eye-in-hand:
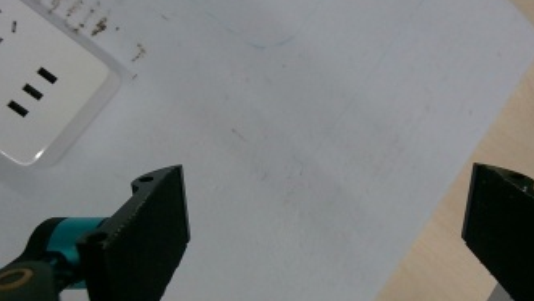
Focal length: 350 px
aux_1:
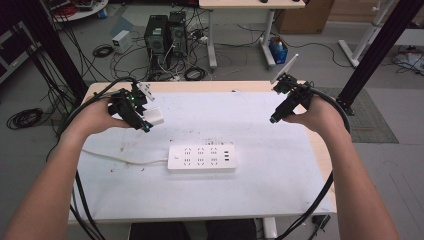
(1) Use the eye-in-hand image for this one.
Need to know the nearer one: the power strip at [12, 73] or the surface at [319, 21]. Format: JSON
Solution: {"result": "power strip at [12, 73]"}
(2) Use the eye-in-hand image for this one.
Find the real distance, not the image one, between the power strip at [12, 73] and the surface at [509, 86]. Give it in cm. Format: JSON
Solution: {"result_cm": 40.4}
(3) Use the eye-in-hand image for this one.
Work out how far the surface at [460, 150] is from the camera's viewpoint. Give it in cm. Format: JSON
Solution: {"result_cm": 31.2}
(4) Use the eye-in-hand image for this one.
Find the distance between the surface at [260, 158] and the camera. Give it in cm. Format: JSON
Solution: {"result_cm": 28.4}
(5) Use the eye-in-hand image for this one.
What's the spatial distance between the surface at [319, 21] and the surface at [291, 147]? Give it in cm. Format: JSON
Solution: {"result_cm": 11.0}
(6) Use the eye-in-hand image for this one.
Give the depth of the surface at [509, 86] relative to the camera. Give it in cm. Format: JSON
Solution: {"result_cm": 32.2}
